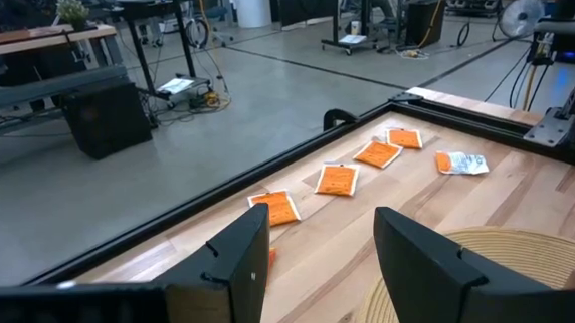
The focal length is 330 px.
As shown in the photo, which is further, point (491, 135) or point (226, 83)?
point (226, 83)

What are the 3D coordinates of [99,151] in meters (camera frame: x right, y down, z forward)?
(-1.417, -0.071, 2.472)

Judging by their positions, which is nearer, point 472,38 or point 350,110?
point 350,110

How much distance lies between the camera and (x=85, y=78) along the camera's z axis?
8.121 ft

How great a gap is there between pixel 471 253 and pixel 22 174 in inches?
120.52

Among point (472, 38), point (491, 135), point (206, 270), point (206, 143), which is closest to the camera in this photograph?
point (206, 270)

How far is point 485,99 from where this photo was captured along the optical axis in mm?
2698

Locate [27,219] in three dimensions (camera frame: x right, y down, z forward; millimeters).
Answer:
(-1518, 338, 1924)

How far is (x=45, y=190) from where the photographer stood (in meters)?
2.188

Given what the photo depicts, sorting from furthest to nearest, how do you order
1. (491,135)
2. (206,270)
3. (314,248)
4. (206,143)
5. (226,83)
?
(226,83) → (206,143) → (491,135) → (314,248) → (206,270)

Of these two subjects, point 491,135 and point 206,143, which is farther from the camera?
point 206,143

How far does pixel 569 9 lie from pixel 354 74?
2.983 metres

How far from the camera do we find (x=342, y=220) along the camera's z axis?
0.470 metres

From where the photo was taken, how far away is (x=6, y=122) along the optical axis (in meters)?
2.615

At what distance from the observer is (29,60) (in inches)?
97.30

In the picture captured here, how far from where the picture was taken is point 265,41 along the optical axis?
17.241ft

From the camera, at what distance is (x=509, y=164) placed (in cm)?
54.5

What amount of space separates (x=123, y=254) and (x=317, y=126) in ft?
7.177

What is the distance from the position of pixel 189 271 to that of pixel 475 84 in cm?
352.8

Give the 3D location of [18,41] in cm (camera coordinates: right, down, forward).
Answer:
(-181.3, -81.0, 222.7)

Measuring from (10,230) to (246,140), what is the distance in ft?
4.917

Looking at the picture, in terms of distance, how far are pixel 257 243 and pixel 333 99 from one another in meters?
2.990

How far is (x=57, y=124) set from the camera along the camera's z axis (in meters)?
3.157
